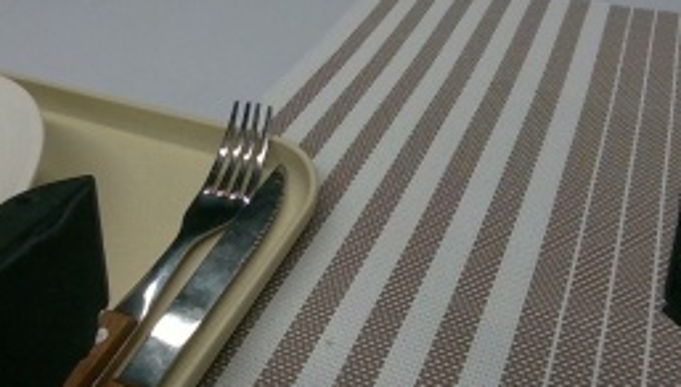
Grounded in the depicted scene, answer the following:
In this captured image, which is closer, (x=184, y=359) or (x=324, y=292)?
(x=184, y=359)

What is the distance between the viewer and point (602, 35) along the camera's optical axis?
31.3 cm

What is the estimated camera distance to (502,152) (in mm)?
247

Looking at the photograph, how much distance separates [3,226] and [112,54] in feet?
1.00

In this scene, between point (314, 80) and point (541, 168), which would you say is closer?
point (541, 168)

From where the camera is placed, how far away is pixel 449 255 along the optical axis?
0.683ft

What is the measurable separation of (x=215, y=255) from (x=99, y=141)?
0.11 metres

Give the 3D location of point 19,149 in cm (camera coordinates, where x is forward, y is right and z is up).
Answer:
(21.9, -12.4, 1.7)

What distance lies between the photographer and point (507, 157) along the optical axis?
245 millimetres

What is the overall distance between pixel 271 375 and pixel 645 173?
0.17m

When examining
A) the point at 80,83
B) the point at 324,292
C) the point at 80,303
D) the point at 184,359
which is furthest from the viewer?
the point at 80,83

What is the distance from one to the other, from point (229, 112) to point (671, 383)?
21.6 centimetres

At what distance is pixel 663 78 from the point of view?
279 mm

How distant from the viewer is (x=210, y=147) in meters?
0.26

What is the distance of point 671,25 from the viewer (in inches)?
12.48

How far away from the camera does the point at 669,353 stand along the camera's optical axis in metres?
0.17

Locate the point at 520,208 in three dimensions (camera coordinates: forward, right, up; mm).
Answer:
(222, 69, -5)

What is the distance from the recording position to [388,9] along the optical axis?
0.36m

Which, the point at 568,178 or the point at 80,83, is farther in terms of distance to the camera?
the point at 80,83

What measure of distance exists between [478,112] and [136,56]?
207 millimetres

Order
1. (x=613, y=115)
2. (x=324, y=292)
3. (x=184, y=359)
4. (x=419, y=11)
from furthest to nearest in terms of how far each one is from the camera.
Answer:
(x=419, y=11) > (x=613, y=115) > (x=324, y=292) > (x=184, y=359)

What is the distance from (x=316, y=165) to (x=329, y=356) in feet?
0.31

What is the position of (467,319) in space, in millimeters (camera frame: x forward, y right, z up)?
(188, 41, -40)
